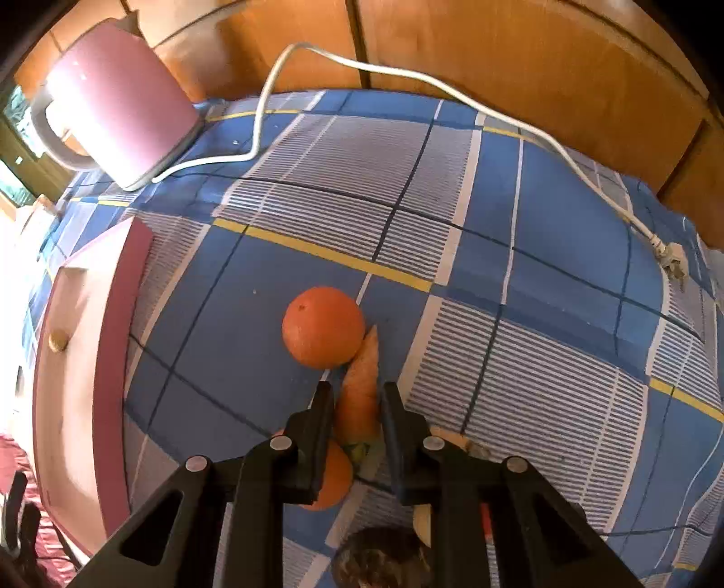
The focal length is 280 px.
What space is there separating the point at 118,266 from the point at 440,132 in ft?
0.90

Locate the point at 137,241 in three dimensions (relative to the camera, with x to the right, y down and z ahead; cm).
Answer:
(-17.9, -6.1, 17.1)

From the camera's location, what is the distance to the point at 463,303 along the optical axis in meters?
0.14

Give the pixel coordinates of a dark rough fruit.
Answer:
(376,561)

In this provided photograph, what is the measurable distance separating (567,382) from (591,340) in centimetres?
3.3

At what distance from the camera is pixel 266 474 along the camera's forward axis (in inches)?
2.45

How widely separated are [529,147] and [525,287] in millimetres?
118

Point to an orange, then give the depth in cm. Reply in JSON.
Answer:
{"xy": [322, 327], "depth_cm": 11.6}

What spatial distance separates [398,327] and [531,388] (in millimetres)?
80

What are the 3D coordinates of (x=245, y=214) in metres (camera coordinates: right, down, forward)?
(-0.079, -0.073, 0.181)

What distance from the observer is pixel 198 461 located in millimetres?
64

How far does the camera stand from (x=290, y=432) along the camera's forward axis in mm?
85

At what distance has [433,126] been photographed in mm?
188

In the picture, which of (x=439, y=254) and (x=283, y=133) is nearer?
(x=439, y=254)

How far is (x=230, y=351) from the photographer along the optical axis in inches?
5.83

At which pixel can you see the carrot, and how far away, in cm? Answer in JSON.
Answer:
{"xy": [360, 385], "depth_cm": 11.8}

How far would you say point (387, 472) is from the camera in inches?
4.66

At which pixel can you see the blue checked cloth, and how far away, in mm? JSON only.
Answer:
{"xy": [543, 190], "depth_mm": 148}

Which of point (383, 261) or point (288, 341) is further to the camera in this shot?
point (383, 261)

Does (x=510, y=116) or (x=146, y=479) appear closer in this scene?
(x=146, y=479)

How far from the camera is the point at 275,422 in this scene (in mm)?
132
